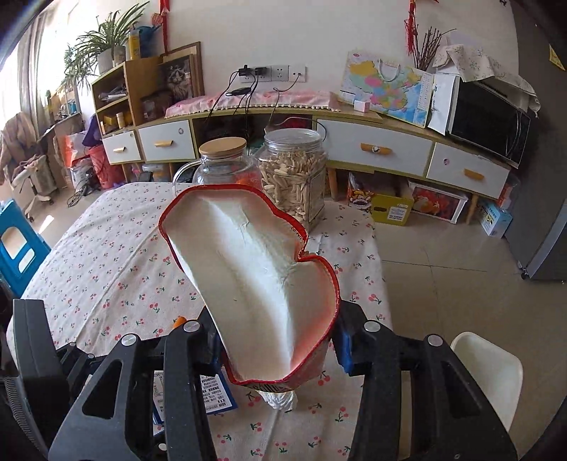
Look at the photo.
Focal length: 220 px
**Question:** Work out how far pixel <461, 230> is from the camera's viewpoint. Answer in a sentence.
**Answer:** From the viewpoint of this photo, pixel <461, 230> is 81.2 cm away.

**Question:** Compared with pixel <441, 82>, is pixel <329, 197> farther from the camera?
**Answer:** Yep

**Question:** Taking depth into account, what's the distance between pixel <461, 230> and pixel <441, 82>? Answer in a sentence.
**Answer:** The direct distance between pixel <461, 230> and pixel <441, 82> works out to 69.2 cm.

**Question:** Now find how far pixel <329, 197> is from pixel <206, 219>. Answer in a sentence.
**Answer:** Measured in 3D, the distance from pixel <206, 219> to pixel <329, 197> is 94.5 cm.

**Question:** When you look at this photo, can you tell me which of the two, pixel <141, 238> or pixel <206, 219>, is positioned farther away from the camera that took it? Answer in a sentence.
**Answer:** Out of pixel <141, 238> and pixel <206, 219>, the one further from the camera is pixel <141, 238>.

